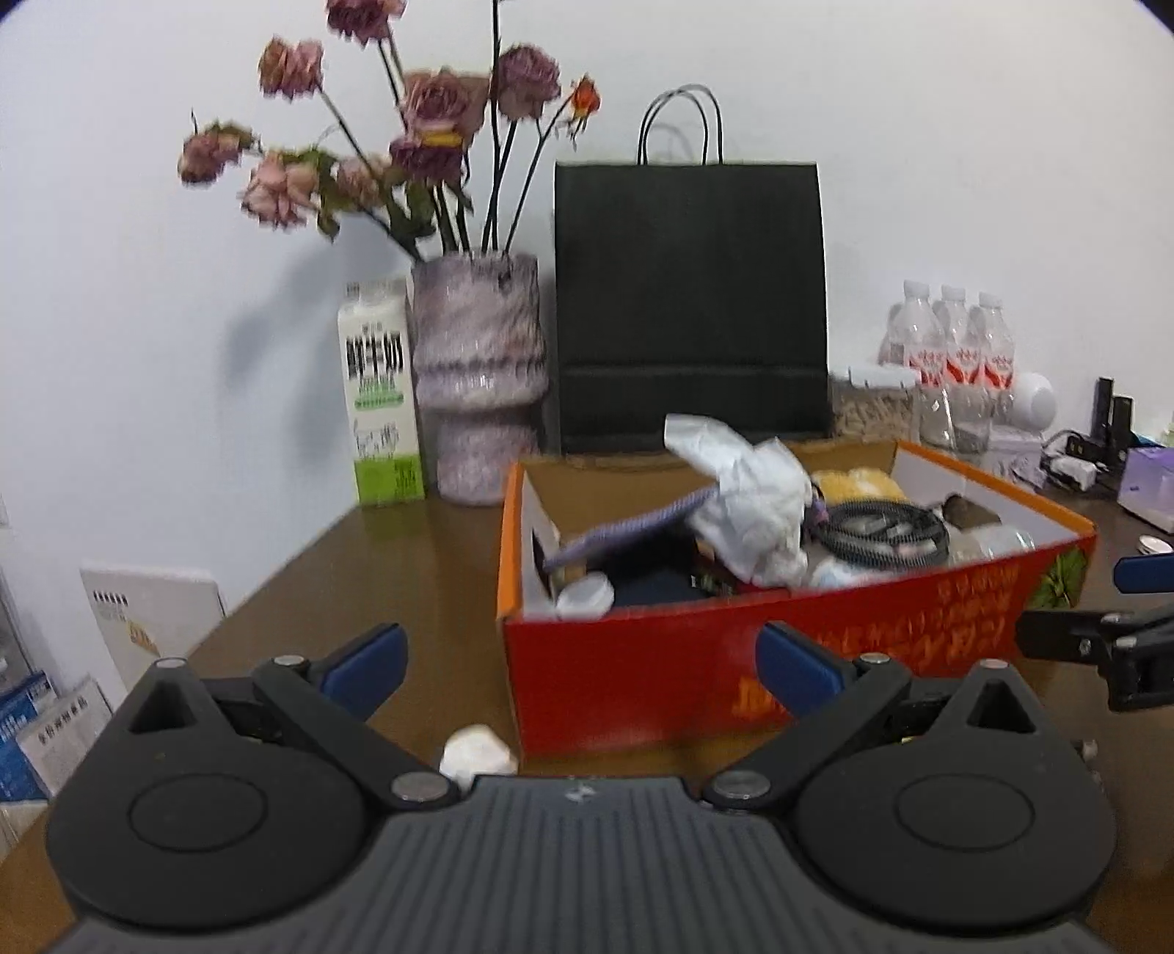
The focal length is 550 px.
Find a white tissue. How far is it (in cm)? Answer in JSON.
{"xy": [752, 521], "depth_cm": 24.5}
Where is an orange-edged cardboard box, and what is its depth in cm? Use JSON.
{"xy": [658, 674], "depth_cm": 19.9}
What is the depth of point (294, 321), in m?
0.61
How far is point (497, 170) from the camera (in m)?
0.42
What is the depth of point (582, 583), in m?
0.29
